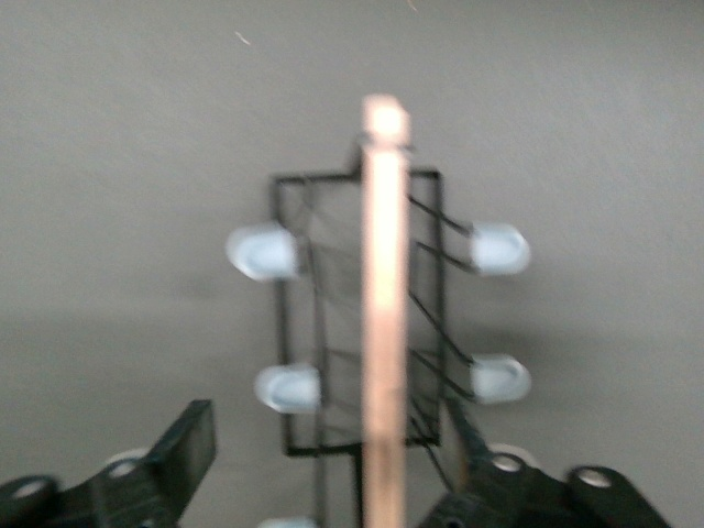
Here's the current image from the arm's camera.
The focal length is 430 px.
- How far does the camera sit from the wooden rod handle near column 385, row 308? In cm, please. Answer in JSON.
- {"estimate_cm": 20.1}
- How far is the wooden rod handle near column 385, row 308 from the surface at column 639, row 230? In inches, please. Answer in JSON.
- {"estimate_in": 11.0}
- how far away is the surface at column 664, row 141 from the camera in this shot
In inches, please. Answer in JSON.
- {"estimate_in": 13.8}
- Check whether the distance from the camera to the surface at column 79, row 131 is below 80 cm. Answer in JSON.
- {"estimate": true}
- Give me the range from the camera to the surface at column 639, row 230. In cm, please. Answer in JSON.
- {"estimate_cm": 35.8}
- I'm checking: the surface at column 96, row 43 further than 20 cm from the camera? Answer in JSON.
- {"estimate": true}
